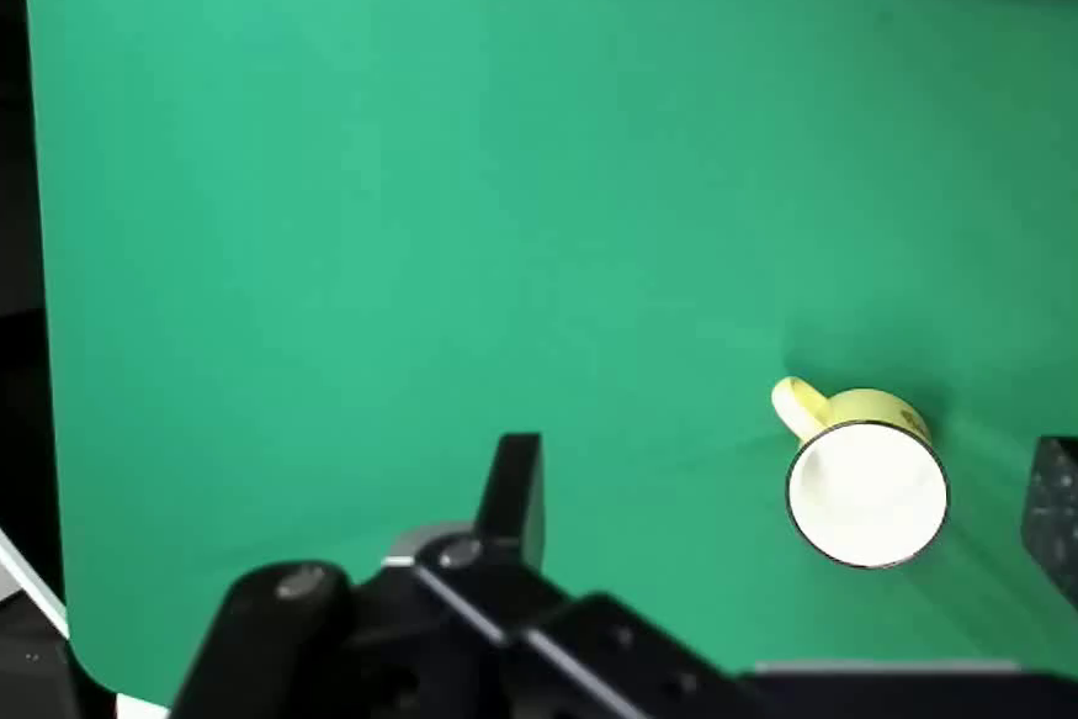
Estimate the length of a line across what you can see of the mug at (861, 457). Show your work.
True size ≈ 11.0 cm
Edges: (852, 389), (878, 568)
Size in the image = √((878 - 852)² + (568 - 389)²) = 181 px
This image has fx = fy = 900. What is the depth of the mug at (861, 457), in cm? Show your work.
Distance from the camera = focal length · true size / size in the image = 900 · 11.0 / 181 = 54.7 cm
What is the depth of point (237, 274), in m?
0.70
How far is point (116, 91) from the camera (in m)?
0.68
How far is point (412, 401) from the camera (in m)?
0.69
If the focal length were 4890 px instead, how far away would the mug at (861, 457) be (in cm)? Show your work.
Distance from the camera = focal length · true size / size in the image = 4890 · 11.0 / 181 = 297.2 cm
